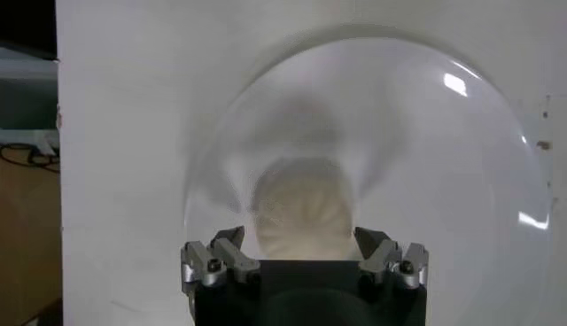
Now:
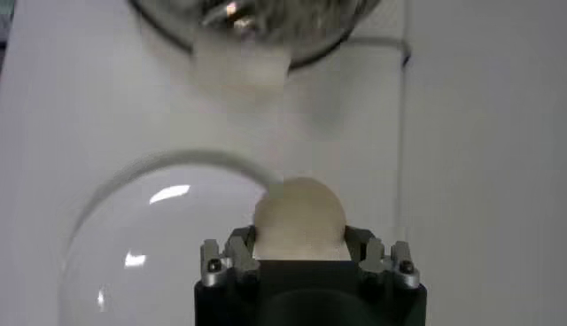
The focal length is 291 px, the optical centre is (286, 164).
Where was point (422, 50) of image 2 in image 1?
out of view
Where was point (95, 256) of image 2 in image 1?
[224, 207]
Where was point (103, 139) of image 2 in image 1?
[207, 30]
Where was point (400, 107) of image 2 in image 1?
out of view
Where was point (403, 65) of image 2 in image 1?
out of view
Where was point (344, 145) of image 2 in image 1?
out of view
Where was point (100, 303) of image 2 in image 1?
hidden
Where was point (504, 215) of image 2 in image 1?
out of view
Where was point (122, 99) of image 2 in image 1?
out of view
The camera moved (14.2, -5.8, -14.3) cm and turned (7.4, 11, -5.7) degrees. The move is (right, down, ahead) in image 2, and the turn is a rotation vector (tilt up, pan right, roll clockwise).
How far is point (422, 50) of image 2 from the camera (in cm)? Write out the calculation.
In image 1: out of view, so can't triangulate
Estimated depth ≈ 53.9 cm
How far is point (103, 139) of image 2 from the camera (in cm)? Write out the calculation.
In image 1: (207, 30)
Lens distortion: small
Corrected for the turn = (207, 30) rotated by (-7.4, -11, 5.7) degrees = (162, 56)
Shift in y = 56 - 139 = -83 px
Pixels from centre = 56 - 164 = -108 px
Depth = (focal length · move down - pixels from centre · move ahead) / shift = (291 · (-5.8) - (-108) · (-14.3)) / (-83) = (-1687.8 - 1544.4) / (-83) = -3232.2 / (-83) = 38.9 cm
